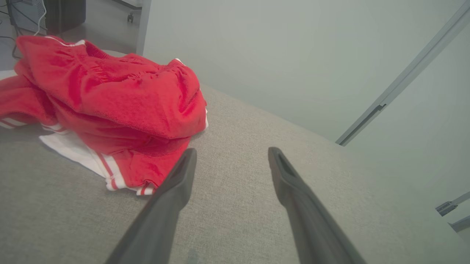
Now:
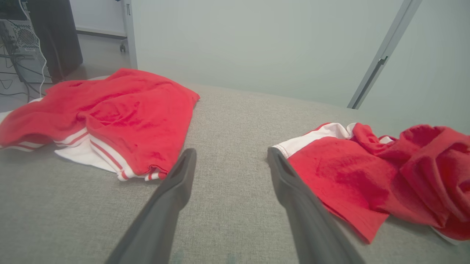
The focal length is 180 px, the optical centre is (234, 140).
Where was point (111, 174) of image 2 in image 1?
[99, 178]
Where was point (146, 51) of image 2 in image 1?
[157, 34]
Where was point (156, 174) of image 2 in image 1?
[150, 190]
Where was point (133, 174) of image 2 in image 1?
[124, 185]
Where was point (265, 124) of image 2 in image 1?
[266, 150]
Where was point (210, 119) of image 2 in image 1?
[214, 132]
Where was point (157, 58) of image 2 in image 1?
[167, 45]
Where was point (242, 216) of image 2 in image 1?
[230, 252]
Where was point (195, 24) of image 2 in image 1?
[215, 22]
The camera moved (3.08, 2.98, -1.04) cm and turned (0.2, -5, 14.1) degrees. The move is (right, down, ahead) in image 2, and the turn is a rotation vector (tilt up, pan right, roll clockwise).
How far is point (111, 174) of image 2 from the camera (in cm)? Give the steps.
Match in image 1: (99, 178)
Lens distortion: small
With the camera's turn undone = (99, 178) rotated by (-0.2, 5, -14.1) degrees = (134, 205)
Parallax in y = 205 − 174 = 31 px
Pixels from centre = 205 − 140 = 65 px
Depth = (focal length × move down − pixels from centre × move ahead) ÷ parallax = (180 × 2.98 − 65 × (-1.04)) ÷ 31 = (536.4 − (-67.6)) ÷ 31 = 604 ÷ 31 = 19.5 cm
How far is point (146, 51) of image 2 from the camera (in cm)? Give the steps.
Match in image 1: (157, 34)
Lens distortion: small
With the camera's turn undone = (157, 34) rotated by (-0.2, 5, -14.1) degrees = (153, 58)
Parallax in x = 153 − 146 = 7 px, too small to triangulate
Depth ≈ 68.2 cm
